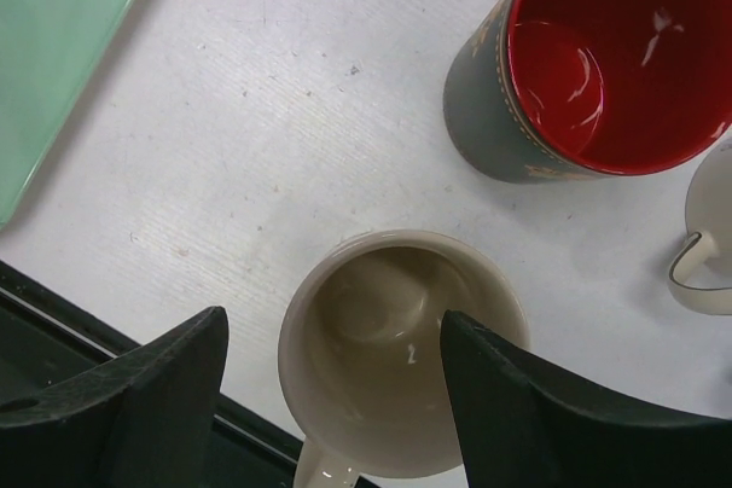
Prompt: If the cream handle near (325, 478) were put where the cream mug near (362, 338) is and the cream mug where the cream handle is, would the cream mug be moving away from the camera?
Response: No

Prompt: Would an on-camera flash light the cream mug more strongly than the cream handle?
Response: No

